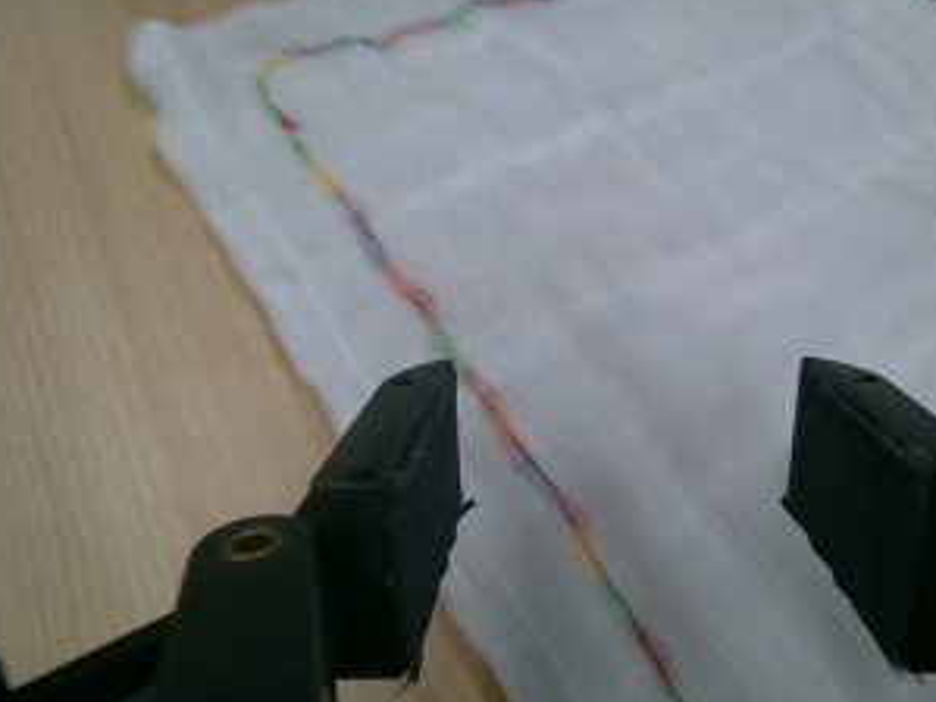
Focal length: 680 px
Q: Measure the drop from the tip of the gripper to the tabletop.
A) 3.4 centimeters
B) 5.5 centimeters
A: A) 3.4 centimeters
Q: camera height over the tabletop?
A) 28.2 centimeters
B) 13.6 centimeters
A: B) 13.6 centimeters
